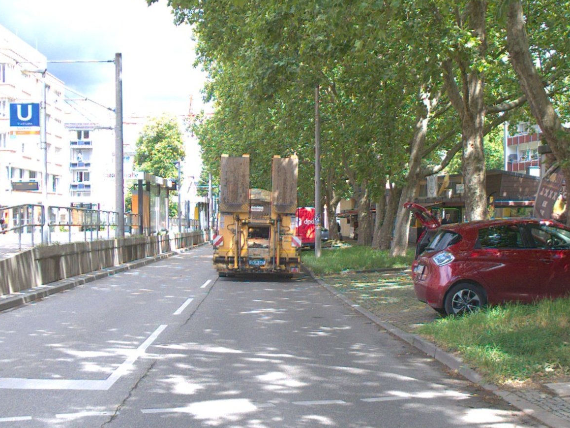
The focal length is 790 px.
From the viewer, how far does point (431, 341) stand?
10.3 meters

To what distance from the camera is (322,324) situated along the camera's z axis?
13.1 meters

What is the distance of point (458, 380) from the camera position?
8.34m

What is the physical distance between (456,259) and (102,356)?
5.95 meters

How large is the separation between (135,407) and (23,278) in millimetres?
10276

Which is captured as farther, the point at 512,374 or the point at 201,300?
the point at 201,300

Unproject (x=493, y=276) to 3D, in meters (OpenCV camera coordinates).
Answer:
(3.28, 0.93, 12.60)

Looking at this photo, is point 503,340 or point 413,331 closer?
point 503,340

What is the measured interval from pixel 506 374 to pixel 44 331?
6.61 meters

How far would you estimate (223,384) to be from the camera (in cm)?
797

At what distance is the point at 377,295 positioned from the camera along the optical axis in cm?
1780

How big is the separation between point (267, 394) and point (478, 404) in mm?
1935

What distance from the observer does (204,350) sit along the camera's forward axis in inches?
399

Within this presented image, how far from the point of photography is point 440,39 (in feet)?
58.7

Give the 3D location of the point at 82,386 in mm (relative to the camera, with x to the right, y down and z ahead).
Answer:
(-1963, 1593, 7635)

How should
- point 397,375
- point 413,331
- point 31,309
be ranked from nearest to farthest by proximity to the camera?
1. point 397,375
2. point 413,331
3. point 31,309

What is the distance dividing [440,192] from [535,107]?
31.5 metres

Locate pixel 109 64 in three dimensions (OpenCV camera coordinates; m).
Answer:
(-6.36, -5.16, 28.67)

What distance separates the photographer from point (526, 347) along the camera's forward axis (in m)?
9.04

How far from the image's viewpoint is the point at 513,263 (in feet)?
41.4

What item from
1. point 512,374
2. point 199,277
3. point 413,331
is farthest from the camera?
point 199,277

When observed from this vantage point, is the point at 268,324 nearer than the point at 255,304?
Yes

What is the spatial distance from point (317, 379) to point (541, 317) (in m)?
3.36
